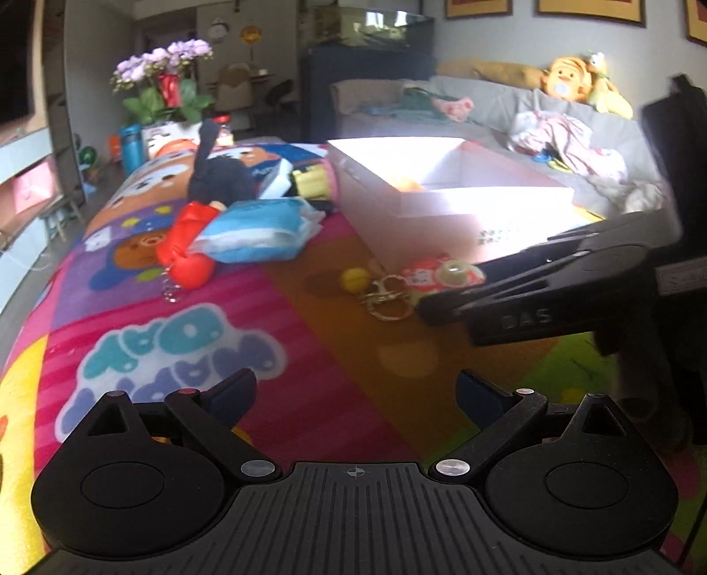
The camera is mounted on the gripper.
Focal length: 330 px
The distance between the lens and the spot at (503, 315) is 12.6 cm.
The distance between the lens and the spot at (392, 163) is 38.7 cm.
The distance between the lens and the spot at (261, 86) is 340.8 cm.
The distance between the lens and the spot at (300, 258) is 27.2 cm.
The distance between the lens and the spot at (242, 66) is 309.1 cm.
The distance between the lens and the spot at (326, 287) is 24.0 cm.
